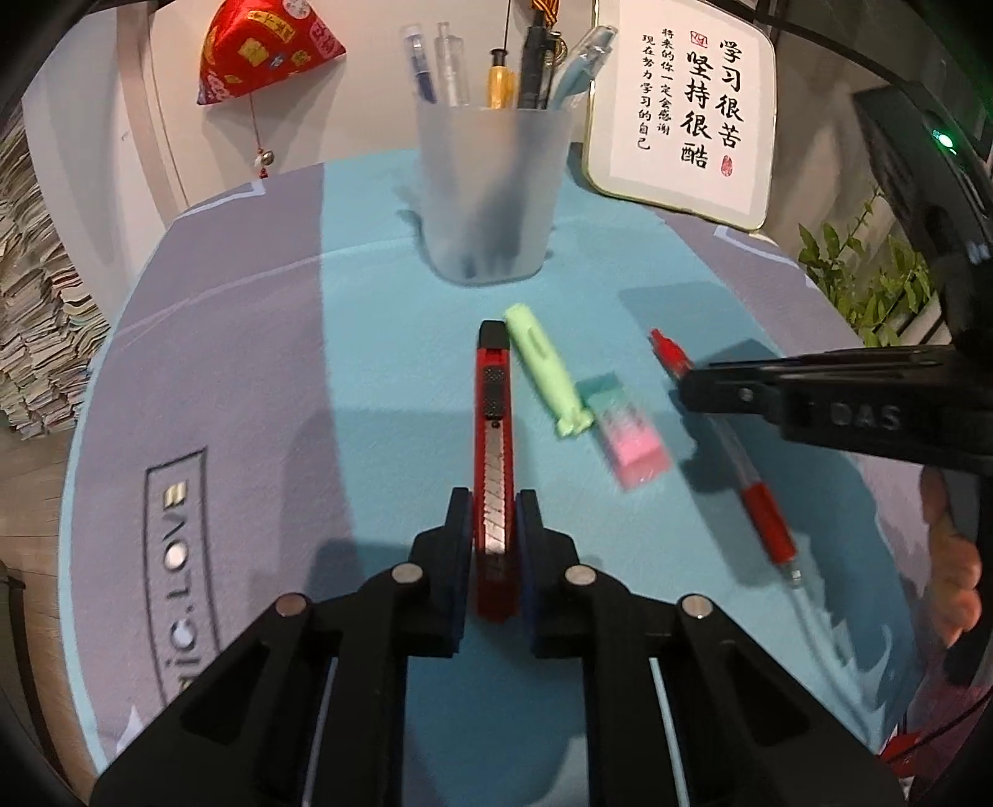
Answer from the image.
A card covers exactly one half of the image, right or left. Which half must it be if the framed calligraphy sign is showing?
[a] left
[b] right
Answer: a
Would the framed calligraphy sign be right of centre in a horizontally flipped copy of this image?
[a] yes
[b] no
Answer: b
